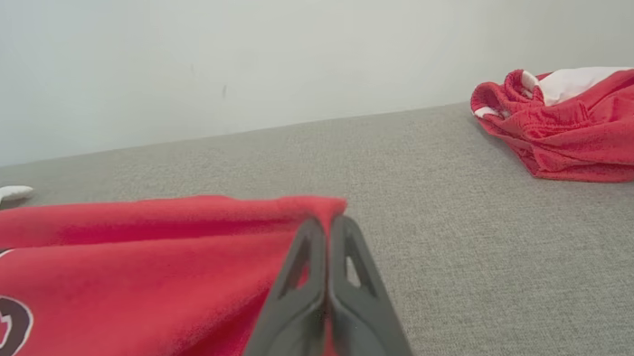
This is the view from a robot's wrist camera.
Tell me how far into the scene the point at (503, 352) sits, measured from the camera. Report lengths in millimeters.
~185 millimetres.
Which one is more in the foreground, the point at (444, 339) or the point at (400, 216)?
The point at (444, 339).
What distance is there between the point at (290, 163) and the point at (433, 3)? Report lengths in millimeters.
~329 millimetres.
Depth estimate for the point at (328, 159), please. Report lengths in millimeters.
~364 millimetres.
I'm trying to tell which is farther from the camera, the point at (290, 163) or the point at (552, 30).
The point at (552, 30).
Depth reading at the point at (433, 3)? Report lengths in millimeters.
~562 millimetres.
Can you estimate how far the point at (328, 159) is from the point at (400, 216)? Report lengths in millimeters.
~103 millimetres.
